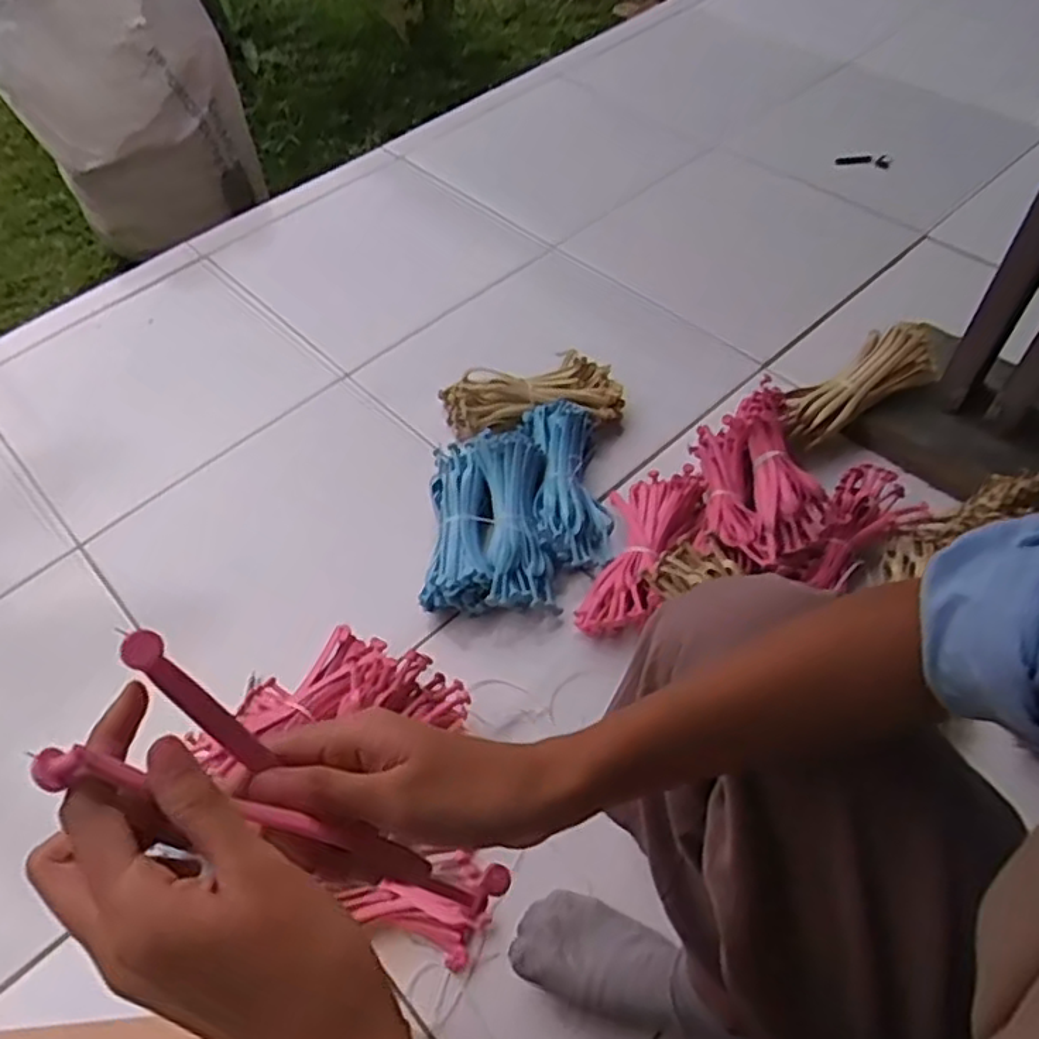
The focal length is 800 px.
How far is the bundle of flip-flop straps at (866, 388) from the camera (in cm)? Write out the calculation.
Opposite edges: (787, 425), (933, 341)
Actual size ≈ 19.7 cm
Size in the image = √((933 − 787)² + (425 − 341)²) = 168 px
Depth = focal length × actual size / size in the image = 800 × 19.7 / 168 = 93.8 cm
